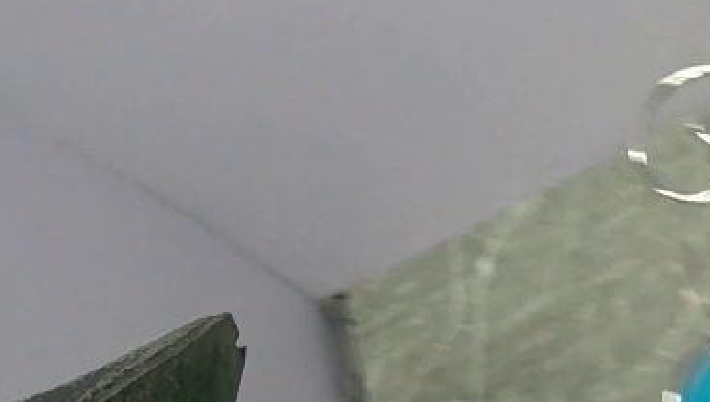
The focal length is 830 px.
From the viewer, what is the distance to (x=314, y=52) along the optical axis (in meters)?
0.569

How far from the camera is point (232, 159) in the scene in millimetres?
640

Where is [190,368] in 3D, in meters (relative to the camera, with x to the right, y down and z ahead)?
(-0.025, 0.026, 0.132)

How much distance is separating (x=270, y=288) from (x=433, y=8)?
30.3 centimetres

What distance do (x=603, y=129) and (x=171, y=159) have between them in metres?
0.339

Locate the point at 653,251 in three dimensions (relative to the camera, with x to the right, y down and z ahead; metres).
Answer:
(0.235, 0.040, 0.624)

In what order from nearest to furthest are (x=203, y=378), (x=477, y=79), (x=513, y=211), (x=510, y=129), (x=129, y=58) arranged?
(x=203, y=378)
(x=129, y=58)
(x=477, y=79)
(x=510, y=129)
(x=513, y=211)

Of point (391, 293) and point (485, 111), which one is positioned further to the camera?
point (391, 293)

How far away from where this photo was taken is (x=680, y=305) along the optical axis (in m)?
0.593

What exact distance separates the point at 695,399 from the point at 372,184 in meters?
0.460

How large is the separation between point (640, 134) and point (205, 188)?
0.355 m

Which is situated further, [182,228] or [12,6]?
[182,228]

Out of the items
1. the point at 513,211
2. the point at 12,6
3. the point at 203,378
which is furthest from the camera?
the point at 513,211

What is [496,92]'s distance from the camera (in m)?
0.621

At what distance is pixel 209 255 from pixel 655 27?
387 millimetres

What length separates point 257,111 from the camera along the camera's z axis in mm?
606

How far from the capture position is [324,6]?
54.2 centimetres

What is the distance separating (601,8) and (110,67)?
32.8 cm

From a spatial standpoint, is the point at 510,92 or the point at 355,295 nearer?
the point at 510,92

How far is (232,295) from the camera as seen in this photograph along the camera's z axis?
0.686 m

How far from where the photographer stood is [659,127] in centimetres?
66.9

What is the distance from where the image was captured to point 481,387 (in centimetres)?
65.7

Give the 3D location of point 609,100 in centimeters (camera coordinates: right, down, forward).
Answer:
(20.4, -8.1, 64.4)
